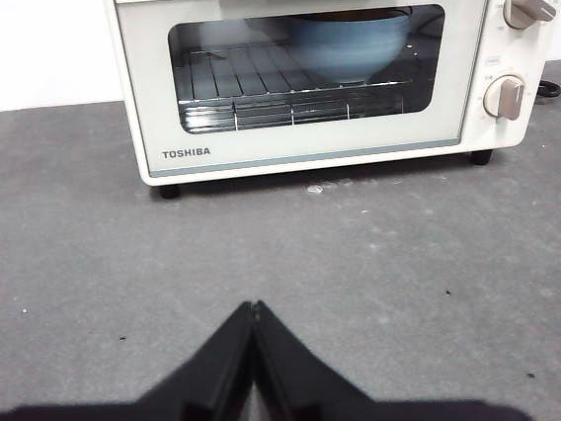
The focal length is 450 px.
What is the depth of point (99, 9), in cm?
62.9
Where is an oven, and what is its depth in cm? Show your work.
Position in the image: (323, 135)
Edges: (123, 92), (539, 92)
Size in pixels = 539 − 123 = 416 px
Physical size ≈ 35.4 cm
Distance from the camera = focal length × physical size / size in pixels = 450 × 35.4 / 416 = 38.3 cm
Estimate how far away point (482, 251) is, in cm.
33.4
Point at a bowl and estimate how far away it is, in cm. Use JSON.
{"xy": [346, 44], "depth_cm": 35.7}
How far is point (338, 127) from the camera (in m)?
0.40
